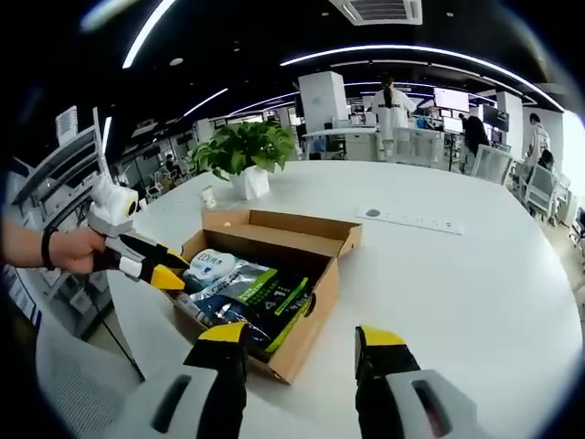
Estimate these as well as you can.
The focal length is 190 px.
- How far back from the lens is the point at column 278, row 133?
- About 61.1 cm.
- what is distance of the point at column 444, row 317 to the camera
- About 20.9 cm.
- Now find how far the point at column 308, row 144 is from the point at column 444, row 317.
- About 427.3 cm.
